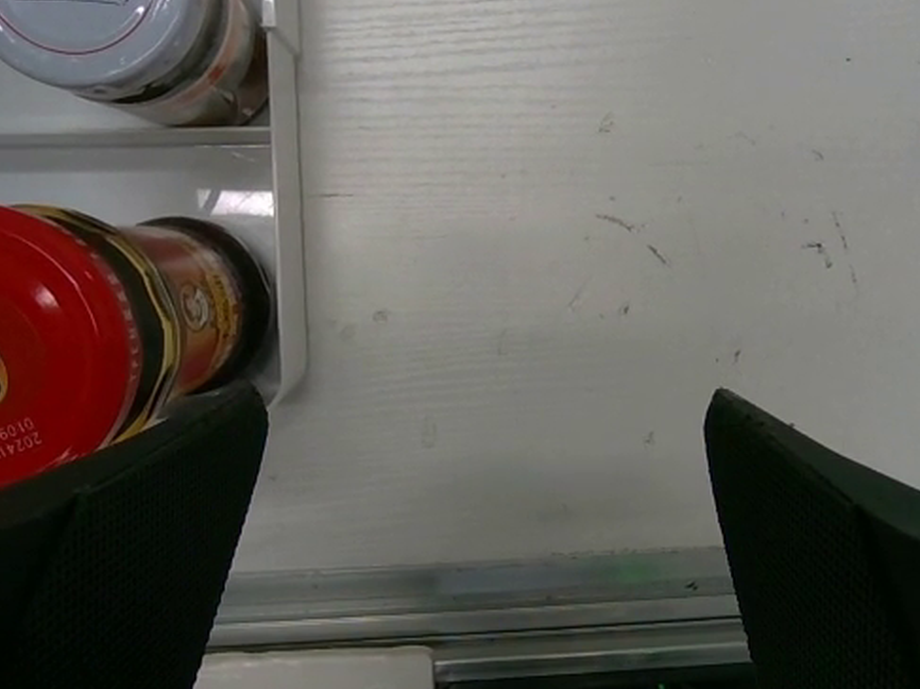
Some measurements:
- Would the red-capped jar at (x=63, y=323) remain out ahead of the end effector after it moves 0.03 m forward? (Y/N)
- N
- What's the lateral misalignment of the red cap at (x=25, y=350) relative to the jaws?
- left: 0.10 m
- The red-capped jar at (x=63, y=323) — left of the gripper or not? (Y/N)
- Y
